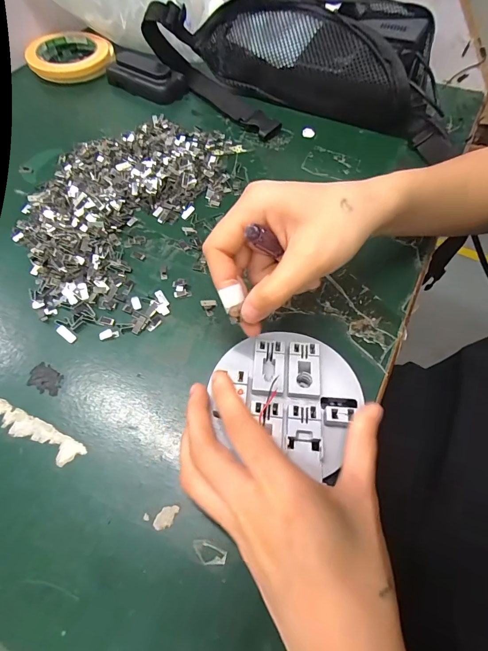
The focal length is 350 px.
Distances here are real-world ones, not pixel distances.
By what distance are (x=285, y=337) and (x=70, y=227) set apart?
8.62 inches

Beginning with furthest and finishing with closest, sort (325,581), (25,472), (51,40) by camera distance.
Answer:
(51,40), (25,472), (325,581)

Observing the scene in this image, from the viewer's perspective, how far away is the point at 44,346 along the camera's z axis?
269 mm

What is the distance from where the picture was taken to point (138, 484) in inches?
8.65

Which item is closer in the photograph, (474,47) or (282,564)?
(282,564)

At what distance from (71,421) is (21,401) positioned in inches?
1.66

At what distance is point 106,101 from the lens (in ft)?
1.477

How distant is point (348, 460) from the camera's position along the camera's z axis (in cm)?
18.9

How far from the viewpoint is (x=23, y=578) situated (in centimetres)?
19.4

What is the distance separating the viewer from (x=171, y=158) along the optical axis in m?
0.371

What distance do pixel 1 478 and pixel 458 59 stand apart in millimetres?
633

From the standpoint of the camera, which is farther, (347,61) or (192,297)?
(347,61)

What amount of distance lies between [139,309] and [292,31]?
369mm

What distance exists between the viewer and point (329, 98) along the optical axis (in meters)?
0.397

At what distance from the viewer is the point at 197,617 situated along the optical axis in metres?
0.188

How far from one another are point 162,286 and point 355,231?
0.165 metres

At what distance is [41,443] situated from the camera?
0.762 feet

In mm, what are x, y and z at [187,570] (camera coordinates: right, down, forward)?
(-32, 139, 198)

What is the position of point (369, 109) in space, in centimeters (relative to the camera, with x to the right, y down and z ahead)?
(13.8, -23.9, 38.8)

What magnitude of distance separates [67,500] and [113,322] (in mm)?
127

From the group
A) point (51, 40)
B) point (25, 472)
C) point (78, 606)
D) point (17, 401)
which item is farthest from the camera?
point (51, 40)

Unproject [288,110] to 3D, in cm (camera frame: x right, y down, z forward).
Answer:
(5.5, -26.5, 43.3)
